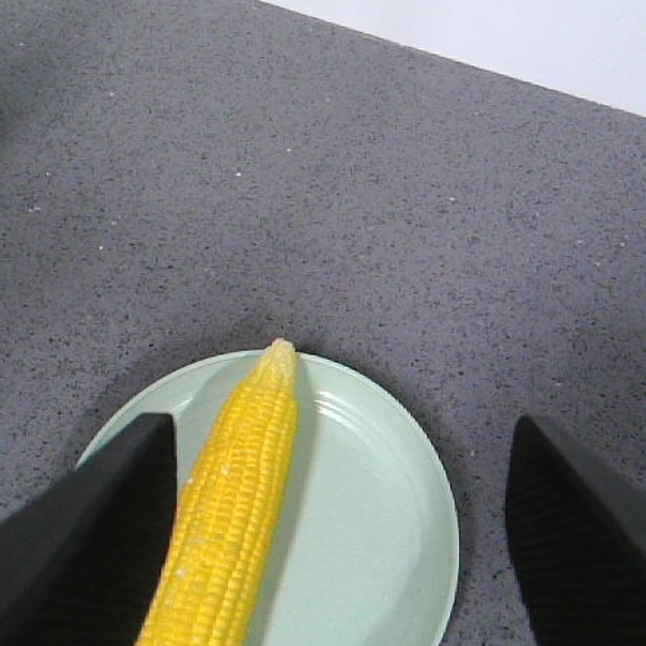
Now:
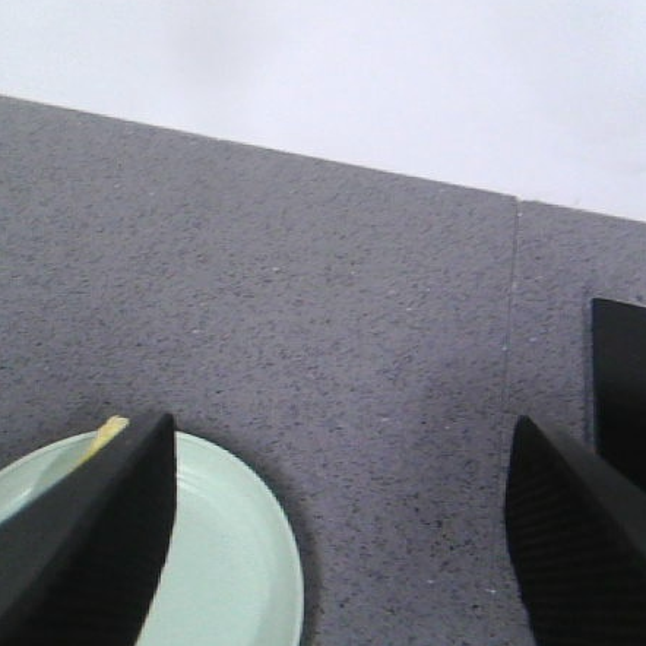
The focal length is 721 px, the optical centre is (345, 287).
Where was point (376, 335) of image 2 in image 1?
[557, 288]
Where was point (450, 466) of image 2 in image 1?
[629, 449]
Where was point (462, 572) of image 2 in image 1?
hidden
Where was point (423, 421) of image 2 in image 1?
[602, 393]
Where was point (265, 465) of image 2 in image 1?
[424, 412]
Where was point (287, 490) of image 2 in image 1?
[445, 442]
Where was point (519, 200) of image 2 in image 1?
out of view
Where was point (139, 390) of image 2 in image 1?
[301, 311]
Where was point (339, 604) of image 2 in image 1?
[492, 575]
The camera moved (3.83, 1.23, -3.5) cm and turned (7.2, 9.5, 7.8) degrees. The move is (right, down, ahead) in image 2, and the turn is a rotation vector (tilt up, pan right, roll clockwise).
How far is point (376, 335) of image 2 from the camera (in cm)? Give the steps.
Same point in image 1: (557, 288)
Lens distortion: small
With the camera's turn undone = (557, 288) rotated by (-7.2, -9.5, -7.8) degrees = (437, 357)
Disparity in x = 437 - 376 = 61 px
Pixels from centre = 437 - 345 = 92 px
Depth = (focal length * move right - pixels from centre * move ahead) / disparity = (721 * 3.83 - 92 * (-3.5)) / 61 = (2761.43 - (-322)) / 61 = 3083.43 / 61 = 50.5 cm
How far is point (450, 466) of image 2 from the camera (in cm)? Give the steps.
Same point in image 1: (629, 449)
Lens distortion: small
With the camera's turn undone = (629, 449) rotated by (-7.2, -9.5, -7.8) degrees = (530, 504)
Disparity in x = 530 - 450 = 80 px
Pixels from centre = 530 - 345 = 185 px
Depth = (focal length * move right - pixels from centre * move ahead) / disparity = (721 * 3.83 - 185 * (-3.5)) / 80 = (2761.43 - (-647.5)) / 80 = 3408.93 / 80 = 42.6 cm
